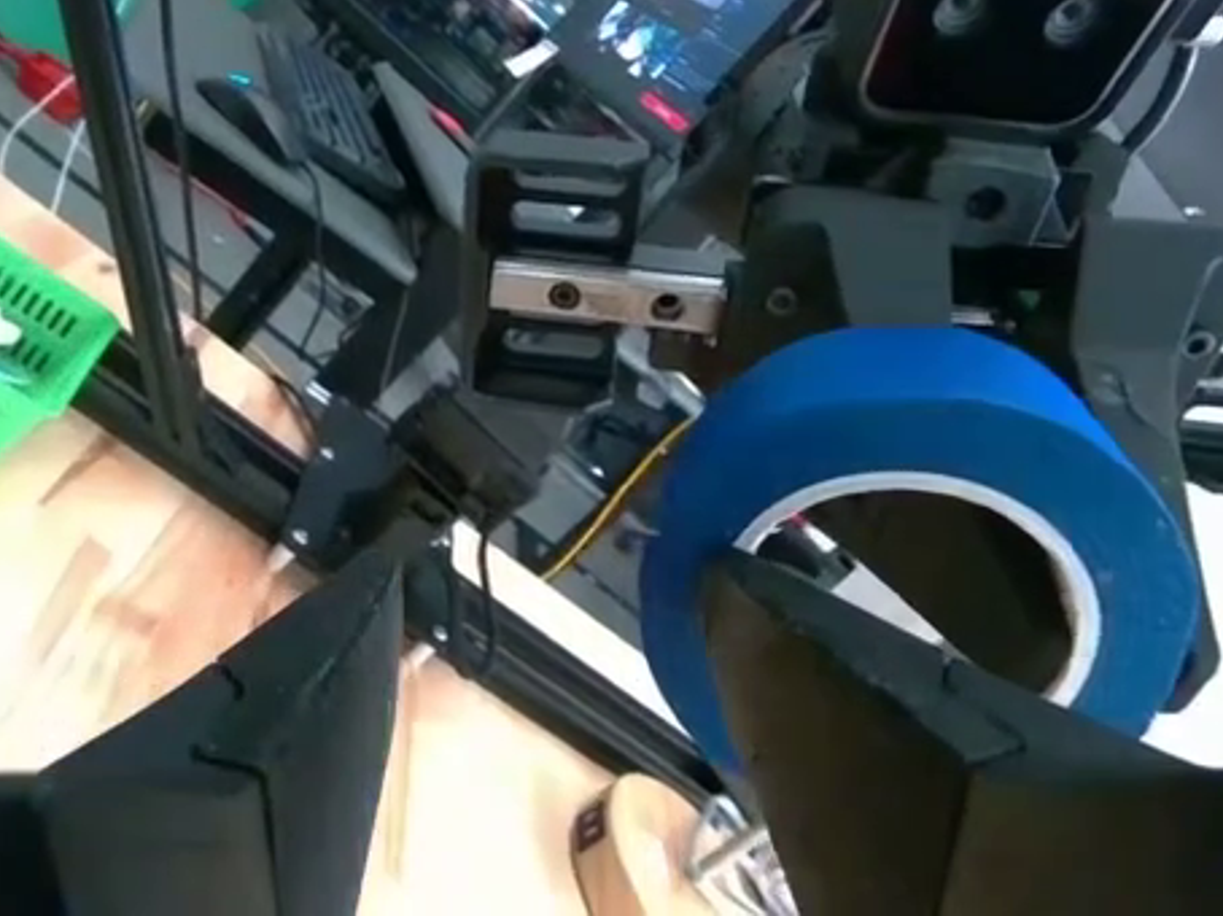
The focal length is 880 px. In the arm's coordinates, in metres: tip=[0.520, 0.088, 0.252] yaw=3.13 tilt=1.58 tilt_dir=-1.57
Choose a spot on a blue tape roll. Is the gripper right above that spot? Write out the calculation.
Blue tape roll: pixel (914, 402)
Spot straight below the gripper: (573, 581)
Gap right in the image ≈ 0.013 m
Gap up in the image ≈ -0.005 m (measured parallel to the ground, though from here the point appears above the landing spot)
Image right, in the arm's axes = (cos(yaw), sin(yaw)) = (cos(3.13), sin(3.13)) = (-1.000, 0.012)
Image up, in the arm's axes = (-sin(yaw), cos(yaw)) = (-0.012, -1.000)
Move = gap right × image right + gap up × image up = 0.013 × (-1.000, 0.012) + (-0.005) × (-0.012, -1.000) = (-0.013, 0.005) m
Target = tip + move = (0.520, 0.088) + (-0.013, 0.005) = (0.507, 0.093) m
Length of the move = √((-0.013)² + 0.005²) = 0.014 m
Lined up (within 0.02 m)? 0.014 < 0.02, so yes
